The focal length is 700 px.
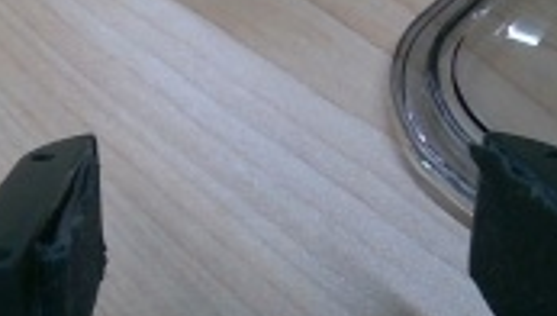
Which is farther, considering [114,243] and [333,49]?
[333,49]

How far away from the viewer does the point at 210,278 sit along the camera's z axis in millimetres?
123

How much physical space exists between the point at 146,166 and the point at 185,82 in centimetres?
2.2

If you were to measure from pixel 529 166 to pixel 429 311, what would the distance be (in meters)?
0.041

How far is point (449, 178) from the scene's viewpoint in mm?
135

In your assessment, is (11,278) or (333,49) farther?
(333,49)

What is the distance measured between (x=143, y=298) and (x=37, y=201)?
4.9 cm

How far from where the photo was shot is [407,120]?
0.141 metres

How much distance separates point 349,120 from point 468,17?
3.9 centimetres

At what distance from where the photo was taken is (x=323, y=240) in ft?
0.419

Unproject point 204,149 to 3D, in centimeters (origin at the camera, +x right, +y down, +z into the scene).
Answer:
(-1.5, -0.2, 13.7)

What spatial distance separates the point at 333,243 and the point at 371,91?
3.6 cm

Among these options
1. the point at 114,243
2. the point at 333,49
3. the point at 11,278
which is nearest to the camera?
the point at 11,278

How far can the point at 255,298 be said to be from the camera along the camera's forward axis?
0.121m

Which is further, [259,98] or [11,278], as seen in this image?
[259,98]

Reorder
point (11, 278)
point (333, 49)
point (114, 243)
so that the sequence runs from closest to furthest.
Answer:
point (11, 278) → point (114, 243) → point (333, 49)

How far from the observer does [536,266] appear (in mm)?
84

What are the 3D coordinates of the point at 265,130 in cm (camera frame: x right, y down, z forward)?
(-0.3, -0.6, 14.0)

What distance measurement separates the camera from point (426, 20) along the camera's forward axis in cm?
15.6

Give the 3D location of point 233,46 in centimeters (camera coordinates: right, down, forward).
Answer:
(-1.0, -2.4, 15.1)

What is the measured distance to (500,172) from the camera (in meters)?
0.091

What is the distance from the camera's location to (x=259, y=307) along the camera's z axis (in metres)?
0.120
